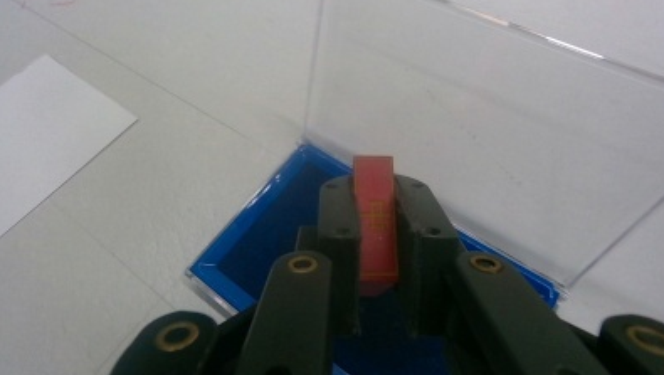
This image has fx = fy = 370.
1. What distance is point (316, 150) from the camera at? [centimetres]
18 centimetres
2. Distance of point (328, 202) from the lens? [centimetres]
9 centimetres
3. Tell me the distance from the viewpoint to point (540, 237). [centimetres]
17 centimetres
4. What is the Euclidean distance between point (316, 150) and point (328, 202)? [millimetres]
92 millimetres
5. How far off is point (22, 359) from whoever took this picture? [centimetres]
16 centimetres
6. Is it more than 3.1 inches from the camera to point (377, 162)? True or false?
True
